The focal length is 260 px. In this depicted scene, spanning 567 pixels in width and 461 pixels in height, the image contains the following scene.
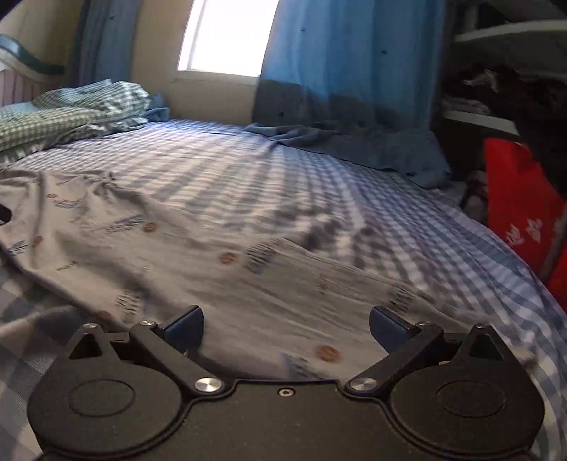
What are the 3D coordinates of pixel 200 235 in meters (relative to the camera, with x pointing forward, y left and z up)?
(0.245, 0.083, 0.009)

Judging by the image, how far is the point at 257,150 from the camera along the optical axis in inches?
29.76

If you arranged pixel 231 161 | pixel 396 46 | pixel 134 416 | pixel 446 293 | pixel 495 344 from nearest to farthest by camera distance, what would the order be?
pixel 134 416 < pixel 495 344 < pixel 446 293 < pixel 231 161 < pixel 396 46

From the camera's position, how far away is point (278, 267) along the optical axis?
223 mm

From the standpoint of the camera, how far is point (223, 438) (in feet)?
0.130

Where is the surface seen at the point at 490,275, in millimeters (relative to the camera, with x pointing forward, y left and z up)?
(332, -326, -50)

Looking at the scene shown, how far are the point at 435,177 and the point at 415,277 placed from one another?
0.719 meters

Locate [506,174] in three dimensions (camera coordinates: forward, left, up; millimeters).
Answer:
(410, -471, 151)

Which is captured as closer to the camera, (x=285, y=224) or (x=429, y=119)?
(x=285, y=224)

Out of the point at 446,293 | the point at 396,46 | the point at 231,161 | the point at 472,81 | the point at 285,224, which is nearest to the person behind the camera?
the point at 446,293

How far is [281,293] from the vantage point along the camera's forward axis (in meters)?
0.204

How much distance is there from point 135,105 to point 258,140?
1.729 feet

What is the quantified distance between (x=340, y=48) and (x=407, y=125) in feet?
1.775

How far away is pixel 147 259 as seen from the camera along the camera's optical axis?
196mm

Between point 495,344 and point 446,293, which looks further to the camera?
point 446,293

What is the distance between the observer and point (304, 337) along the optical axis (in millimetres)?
176

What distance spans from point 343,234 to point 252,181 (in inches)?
8.98

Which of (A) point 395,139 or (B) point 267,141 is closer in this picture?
(B) point 267,141

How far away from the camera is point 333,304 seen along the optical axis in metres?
0.207

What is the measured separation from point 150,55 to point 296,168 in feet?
4.125

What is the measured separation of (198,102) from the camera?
121.8cm

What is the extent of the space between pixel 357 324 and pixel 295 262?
0.076m

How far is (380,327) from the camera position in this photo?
0.384ft
